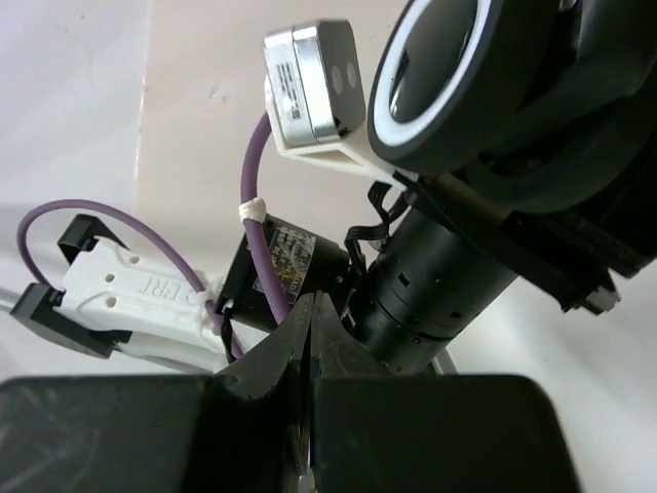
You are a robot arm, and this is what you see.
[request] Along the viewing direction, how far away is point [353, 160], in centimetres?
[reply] 15.9
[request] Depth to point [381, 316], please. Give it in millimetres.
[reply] 193
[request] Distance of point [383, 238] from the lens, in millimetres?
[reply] 196
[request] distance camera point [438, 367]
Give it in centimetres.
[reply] 45.8
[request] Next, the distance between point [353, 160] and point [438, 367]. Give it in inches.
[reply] 14.2
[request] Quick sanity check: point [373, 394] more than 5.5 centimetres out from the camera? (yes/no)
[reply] No.
